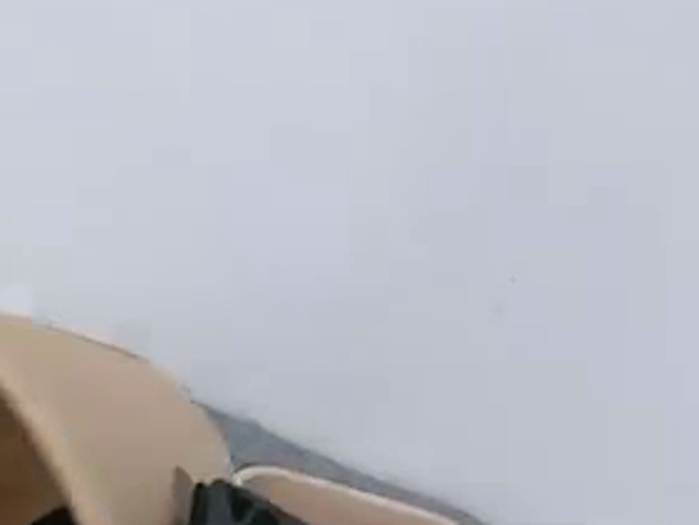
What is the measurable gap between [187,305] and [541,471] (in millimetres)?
203

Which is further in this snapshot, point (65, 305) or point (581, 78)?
point (65, 305)

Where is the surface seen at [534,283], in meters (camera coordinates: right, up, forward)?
(0.088, -0.010, 0.546)

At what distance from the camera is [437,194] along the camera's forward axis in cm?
53.4

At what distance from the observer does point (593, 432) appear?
0.574 metres

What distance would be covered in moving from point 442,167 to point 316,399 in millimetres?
144

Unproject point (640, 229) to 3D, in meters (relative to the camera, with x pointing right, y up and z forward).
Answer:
(0.133, 0.015, 0.529)

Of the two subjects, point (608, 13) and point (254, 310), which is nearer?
point (608, 13)

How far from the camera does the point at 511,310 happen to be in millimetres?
553

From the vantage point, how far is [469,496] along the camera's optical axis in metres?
0.592

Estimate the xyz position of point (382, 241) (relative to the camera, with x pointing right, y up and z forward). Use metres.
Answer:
(0.016, 0.010, 0.546)

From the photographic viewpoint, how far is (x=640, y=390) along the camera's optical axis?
0.562 metres

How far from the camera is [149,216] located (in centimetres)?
55.5

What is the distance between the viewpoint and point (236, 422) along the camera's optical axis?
56.8cm

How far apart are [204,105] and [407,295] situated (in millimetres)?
137

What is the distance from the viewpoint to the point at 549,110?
512mm

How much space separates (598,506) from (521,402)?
72 mm

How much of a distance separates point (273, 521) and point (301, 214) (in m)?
0.429

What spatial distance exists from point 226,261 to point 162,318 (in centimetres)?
5.0

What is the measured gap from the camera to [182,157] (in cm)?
54.1
